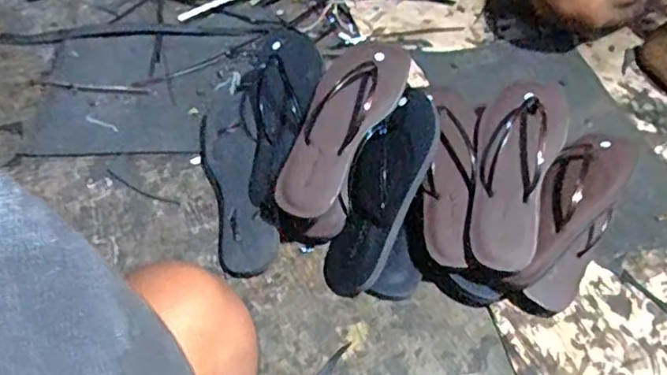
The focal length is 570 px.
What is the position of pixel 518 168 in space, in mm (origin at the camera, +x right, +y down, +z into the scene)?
(207, -21, 635)

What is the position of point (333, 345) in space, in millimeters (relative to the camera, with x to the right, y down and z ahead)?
(0, 169, 605)

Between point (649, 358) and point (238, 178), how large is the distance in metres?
0.507

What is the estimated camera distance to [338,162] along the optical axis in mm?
643

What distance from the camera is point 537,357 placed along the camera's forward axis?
59.9cm

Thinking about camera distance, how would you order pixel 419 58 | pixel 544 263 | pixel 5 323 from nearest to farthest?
pixel 5 323, pixel 544 263, pixel 419 58

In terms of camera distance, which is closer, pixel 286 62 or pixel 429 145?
pixel 429 145

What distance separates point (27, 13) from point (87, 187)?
47.0cm

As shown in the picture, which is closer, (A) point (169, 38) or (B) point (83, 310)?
(B) point (83, 310)

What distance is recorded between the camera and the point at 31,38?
0.945 meters

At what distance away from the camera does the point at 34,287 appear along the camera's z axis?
15.1cm

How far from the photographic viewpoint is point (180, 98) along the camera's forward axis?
840 mm

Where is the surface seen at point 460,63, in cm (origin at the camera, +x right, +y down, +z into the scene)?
(19.8, -19.5, 88.9)

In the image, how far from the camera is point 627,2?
2.908 feet

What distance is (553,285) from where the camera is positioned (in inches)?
24.21

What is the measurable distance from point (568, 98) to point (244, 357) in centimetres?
66.4

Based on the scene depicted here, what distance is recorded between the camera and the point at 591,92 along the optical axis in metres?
0.873

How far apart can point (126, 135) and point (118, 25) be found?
0.276m

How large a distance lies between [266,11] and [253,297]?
565 mm

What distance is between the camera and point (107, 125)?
2.628 feet

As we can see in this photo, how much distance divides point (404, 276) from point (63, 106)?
55.3 centimetres

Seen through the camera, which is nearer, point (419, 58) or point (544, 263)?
point (544, 263)

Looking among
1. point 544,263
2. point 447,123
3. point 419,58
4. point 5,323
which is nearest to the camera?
point 5,323
